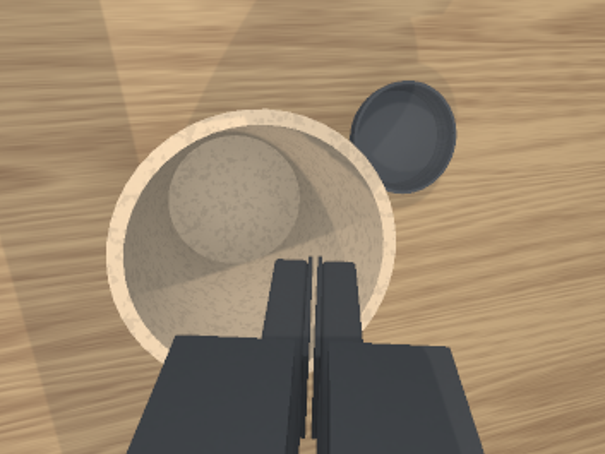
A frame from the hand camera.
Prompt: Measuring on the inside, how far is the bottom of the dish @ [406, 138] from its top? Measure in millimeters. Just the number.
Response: 12

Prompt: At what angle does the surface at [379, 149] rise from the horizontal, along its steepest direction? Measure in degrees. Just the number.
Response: 0

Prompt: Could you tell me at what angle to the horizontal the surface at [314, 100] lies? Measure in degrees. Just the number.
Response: 0

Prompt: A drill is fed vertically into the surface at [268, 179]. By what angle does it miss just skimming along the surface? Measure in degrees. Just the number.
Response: 90

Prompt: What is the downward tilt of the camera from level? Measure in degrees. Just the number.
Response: 71

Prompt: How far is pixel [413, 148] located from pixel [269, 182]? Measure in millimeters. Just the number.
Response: 78

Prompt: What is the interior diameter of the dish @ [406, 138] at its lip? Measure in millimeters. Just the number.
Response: 51

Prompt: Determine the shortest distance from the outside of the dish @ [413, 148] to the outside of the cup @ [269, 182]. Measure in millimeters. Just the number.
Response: 23

